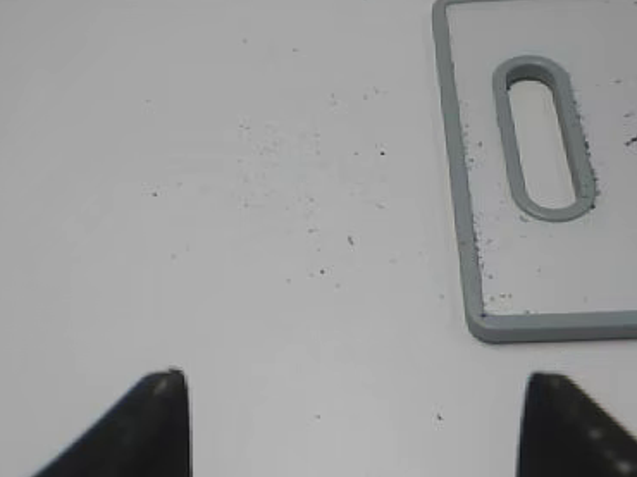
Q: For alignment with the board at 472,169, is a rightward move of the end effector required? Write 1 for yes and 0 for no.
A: 1
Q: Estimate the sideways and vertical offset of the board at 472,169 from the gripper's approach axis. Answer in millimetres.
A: Right 63 millimeters, then down 56 millimeters
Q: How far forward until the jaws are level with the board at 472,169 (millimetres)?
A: About 304 millimeters
